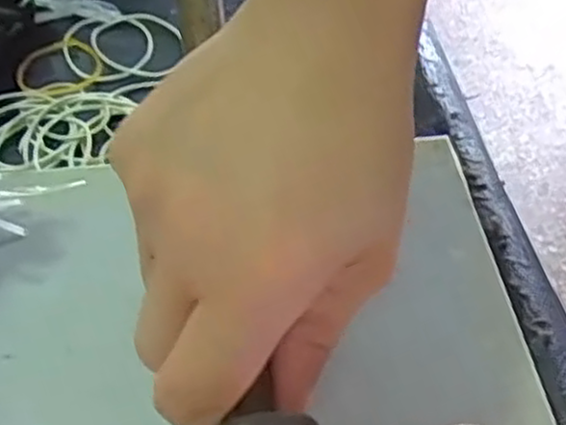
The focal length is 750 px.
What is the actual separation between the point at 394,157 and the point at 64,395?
0.144 meters

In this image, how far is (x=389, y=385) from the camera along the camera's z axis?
10.27 inches

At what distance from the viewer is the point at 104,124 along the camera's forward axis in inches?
14.78

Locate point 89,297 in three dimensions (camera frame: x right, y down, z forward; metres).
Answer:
(-0.074, 0.033, 0.288)

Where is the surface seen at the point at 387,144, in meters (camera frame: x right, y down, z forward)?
(0.028, -0.018, 0.202)

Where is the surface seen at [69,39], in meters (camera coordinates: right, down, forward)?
(-0.117, -0.094, 0.428)

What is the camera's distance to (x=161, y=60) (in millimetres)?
413

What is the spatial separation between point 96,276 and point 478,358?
0.148 meters

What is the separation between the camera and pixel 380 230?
0.660ft

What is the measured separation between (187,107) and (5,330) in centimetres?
12.6

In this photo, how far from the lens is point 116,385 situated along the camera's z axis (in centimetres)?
26.4

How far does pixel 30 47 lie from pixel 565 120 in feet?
4.289

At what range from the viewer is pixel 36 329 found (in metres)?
0.279

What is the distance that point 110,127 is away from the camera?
1.234 feet

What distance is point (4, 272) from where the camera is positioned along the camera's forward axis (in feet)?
0.964

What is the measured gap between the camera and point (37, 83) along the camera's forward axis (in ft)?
1.339

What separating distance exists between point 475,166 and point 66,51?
0.739ft
